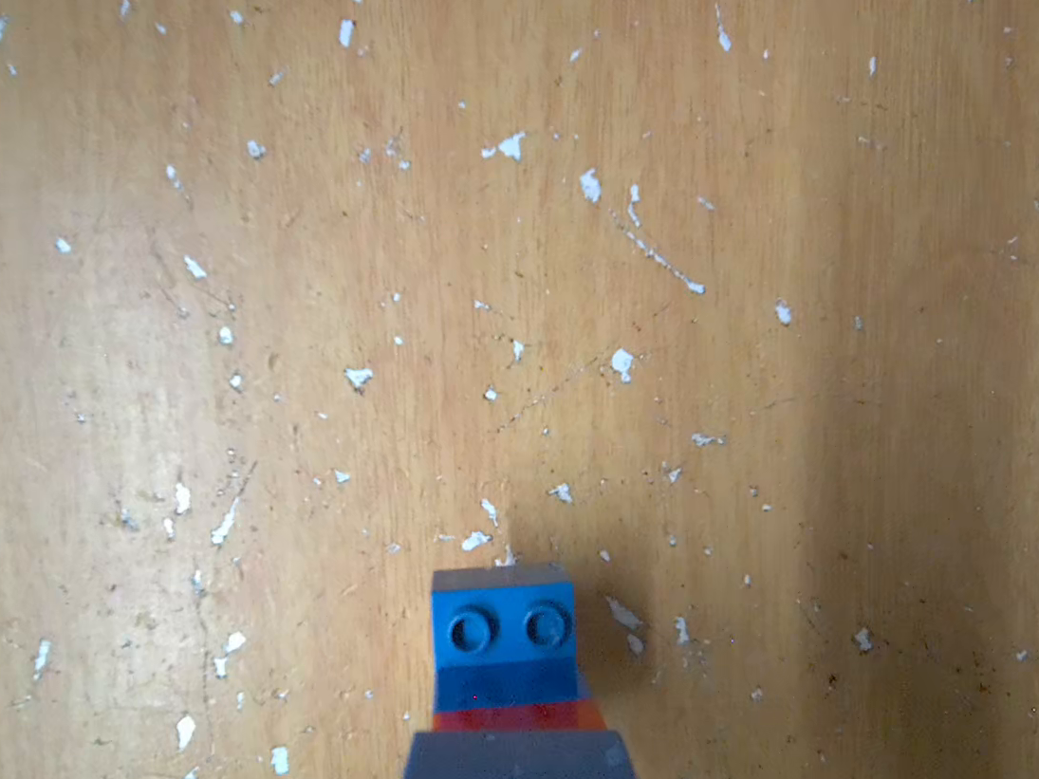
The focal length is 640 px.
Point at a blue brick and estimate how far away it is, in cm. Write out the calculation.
Pixel: (502, 614)
Opposite edges: (434, 642), (575, 630)
Span in pixels = √((575 − 434)² + (642 − 630)²) = 142 px
Physical span ≈ 2.9 cm
Depth = focal length × physical span ÷ span in pixels = 640 × 2.9 ÷ 142 = 13.1 cm
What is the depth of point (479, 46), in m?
0.180
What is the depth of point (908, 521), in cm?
20.5
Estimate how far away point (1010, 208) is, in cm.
19.7
